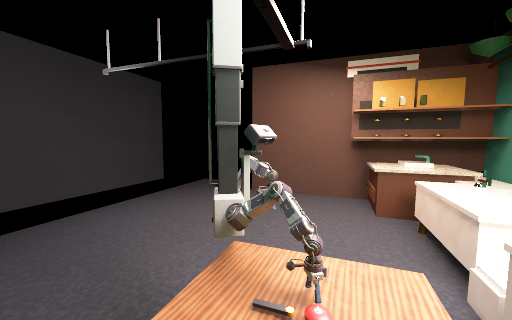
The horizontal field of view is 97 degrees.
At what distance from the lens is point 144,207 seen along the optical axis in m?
4.598

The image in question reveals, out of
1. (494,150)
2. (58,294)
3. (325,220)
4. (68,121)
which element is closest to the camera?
(58,294)

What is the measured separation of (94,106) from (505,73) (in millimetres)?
8592

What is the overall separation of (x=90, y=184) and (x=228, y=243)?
465.9 centimetres

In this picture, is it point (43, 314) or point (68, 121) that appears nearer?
point (43, 314)

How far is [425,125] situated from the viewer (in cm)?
463.9

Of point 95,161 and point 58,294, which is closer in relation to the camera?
point 58,294

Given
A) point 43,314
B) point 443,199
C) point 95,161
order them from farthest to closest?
point 95,161
point 443,199
point 43,314

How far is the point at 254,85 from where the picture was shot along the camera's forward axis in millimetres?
6022

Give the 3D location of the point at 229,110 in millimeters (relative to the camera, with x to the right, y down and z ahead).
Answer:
(-140, -262, 1215)

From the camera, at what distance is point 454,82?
4385 millimetres

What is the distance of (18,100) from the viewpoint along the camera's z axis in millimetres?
4394

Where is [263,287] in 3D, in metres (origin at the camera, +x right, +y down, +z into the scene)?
(0.030, 0.510, 0.918)

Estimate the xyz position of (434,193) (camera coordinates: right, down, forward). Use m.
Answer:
(2.145, 0.403, 2.755)

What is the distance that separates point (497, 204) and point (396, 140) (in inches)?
111.54

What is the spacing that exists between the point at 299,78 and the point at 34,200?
6.325 metres

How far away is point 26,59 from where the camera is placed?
4484 mm

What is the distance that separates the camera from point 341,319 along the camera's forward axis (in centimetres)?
75.6

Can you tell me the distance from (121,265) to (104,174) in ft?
14.594

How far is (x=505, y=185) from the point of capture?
129.14 inches

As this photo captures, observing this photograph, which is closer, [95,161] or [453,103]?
[453,103]

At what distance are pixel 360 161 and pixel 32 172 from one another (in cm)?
695.5

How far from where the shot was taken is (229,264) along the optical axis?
1086 mm
